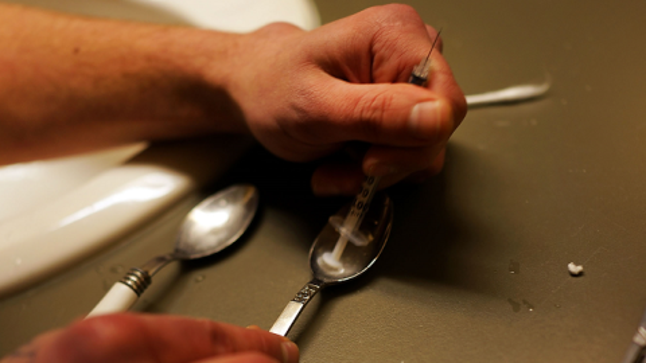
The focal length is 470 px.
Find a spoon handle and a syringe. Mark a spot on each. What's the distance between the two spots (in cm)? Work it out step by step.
Spoon handle: at (123, 293), depth ≈ 21.2 cm
Syringe: at (369, 188), depth ≈ 22.1 cm
Gap across the image ≈ 12.2 cm
Depth gap = 22.1 − 21.2 = 0.9 cm
Total distance = √(gap across the image² + depth gap²) = √(12.2² + 0.9²) = 12.2 cm
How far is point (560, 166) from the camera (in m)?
0.237
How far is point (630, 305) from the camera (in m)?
0.184
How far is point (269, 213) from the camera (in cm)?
25.6
